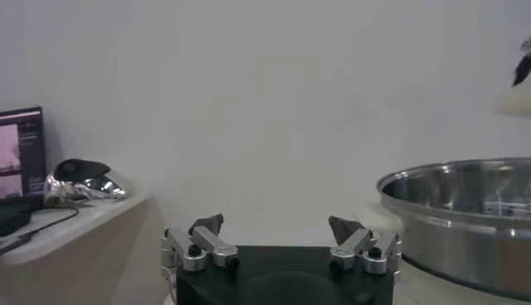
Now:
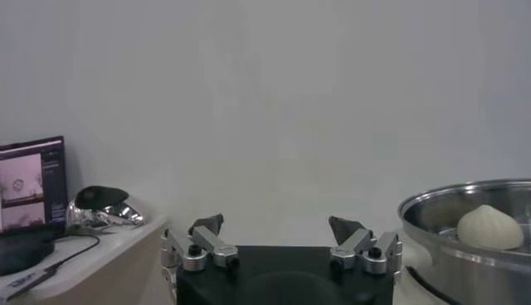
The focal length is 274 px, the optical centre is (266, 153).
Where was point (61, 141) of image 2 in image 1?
[40, 112]
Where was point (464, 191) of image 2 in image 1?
[440, 170]
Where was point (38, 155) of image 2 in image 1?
[15, 126]
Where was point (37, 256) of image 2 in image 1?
[11, 226]
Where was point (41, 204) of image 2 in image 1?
[18, 176]
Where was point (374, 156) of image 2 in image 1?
[358, 137]
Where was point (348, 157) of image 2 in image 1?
[332, 138]
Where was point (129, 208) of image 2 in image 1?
[111, 182]
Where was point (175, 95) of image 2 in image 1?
[160, 69]
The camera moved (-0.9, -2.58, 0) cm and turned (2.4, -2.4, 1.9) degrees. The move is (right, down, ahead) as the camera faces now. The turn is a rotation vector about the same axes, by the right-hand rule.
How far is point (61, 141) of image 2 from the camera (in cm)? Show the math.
Same point in image 1: (40, 112)
Lens distortion: small
Without the rotation = (40, 112) rotated by (-2.4, 2.4, -1.9) degrees = (59, 132)
Disparity in y = 132 - 141 = -9 px, too small to triangulate
Depth ≈ 72.7 cm
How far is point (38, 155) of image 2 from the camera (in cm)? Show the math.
Same point in image 1: (15, 126)
Lens distortion: small
Without the rotation = (15, 126) rotated by (-2.4, 2.4, -1.9) degrees = (35, 146)
Disparity in y = 146 - 155 = -9 px, too small to triangulate
Depth ≈ 72.9 cm
